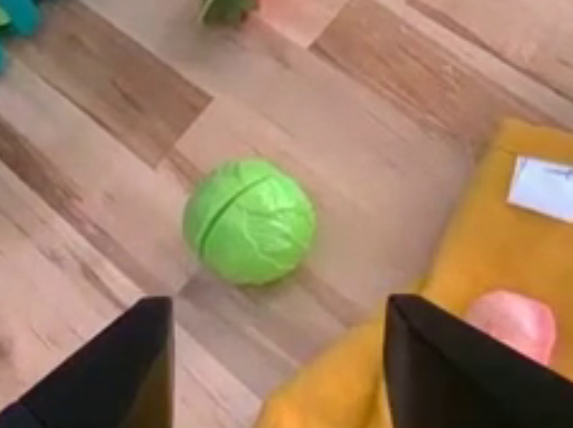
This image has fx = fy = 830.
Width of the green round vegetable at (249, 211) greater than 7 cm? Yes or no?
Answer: no
